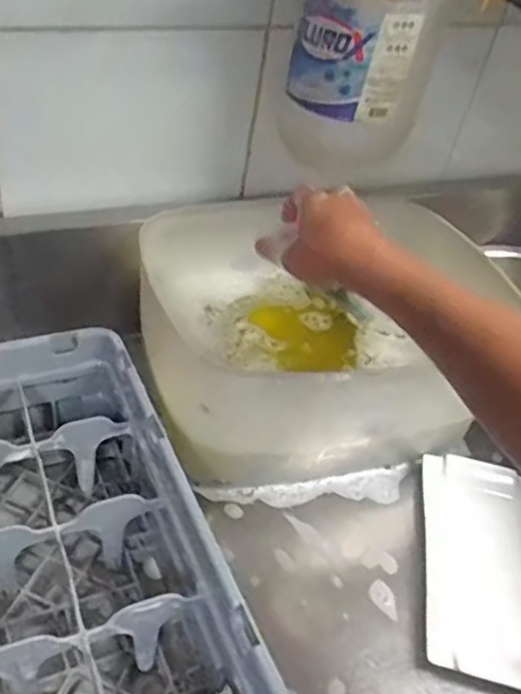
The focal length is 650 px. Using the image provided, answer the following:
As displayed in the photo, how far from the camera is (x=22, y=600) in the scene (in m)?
0.548

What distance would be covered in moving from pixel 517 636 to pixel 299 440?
259 millimetres

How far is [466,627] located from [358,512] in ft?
0.470

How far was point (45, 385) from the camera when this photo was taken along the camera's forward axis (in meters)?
0.653

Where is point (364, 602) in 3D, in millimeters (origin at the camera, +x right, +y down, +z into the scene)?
(96, 242, 631)

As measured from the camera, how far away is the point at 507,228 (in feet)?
3.690

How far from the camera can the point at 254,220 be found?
2.666ft

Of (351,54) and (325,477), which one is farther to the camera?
(325,477)

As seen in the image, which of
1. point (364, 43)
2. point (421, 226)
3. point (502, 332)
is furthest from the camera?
point (421, 226)

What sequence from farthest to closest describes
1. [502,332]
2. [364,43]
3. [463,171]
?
[463,171] → [364,43] → [502,332]

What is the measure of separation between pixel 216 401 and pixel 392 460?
0.251 m

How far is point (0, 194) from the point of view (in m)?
0.706

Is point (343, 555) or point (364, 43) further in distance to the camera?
point (343, 555)

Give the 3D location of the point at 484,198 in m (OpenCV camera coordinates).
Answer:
(0.344, -0.232, 1.061)

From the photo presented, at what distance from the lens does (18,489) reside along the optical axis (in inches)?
25.52

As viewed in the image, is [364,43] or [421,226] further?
[421,226]

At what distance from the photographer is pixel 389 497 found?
2.373 ft

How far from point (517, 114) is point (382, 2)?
1.459 feet

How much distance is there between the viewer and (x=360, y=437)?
682mm

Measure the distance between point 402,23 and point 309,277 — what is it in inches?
9.97

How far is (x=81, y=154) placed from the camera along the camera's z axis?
733mm

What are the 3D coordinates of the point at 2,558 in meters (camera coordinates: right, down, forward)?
(-0.207, 0.169, 0.500)

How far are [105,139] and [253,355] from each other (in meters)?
0.304
